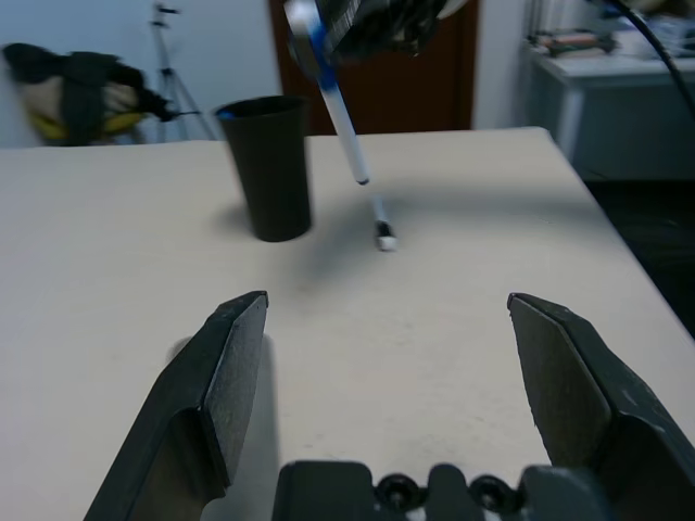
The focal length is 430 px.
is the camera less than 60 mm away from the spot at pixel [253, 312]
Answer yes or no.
No.

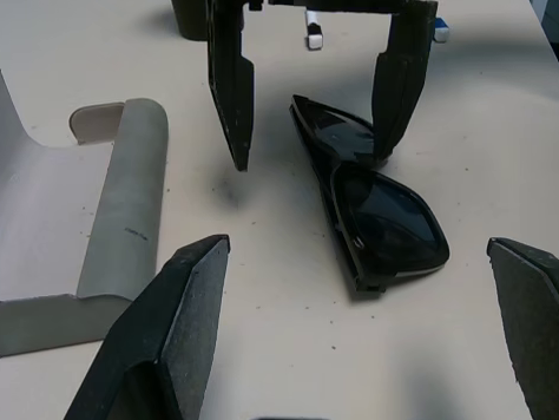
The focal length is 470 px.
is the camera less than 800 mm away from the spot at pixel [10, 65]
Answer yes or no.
Yes.

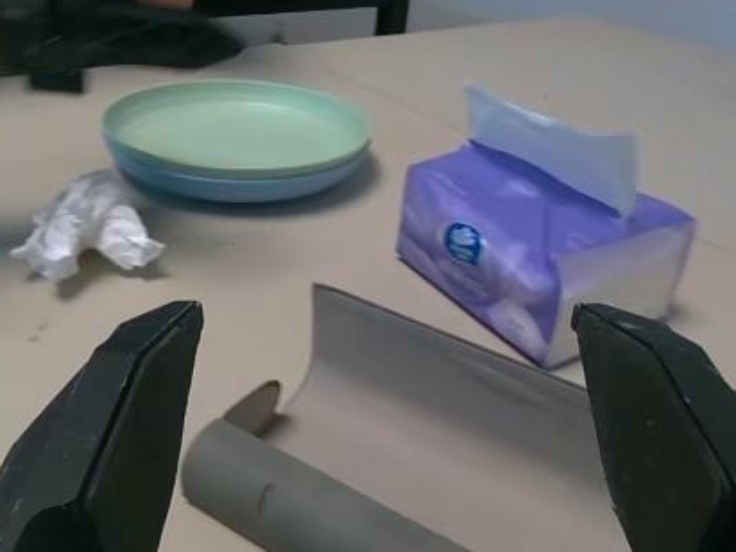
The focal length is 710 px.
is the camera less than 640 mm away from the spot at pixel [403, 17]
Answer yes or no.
No.

